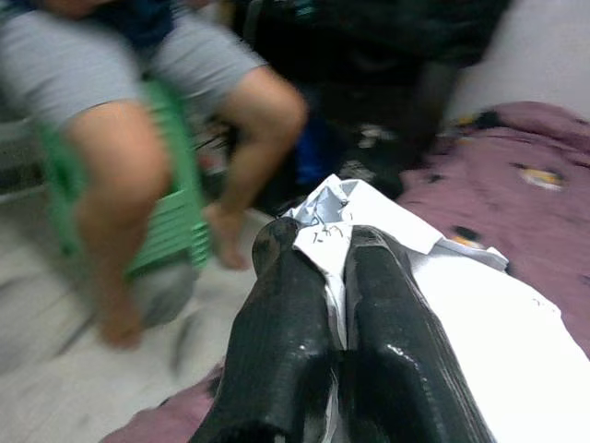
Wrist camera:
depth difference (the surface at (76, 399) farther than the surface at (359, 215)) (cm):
71.1
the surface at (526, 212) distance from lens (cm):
78.8
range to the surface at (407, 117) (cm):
98.4
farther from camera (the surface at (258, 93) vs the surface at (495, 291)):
surface at (258, 93)
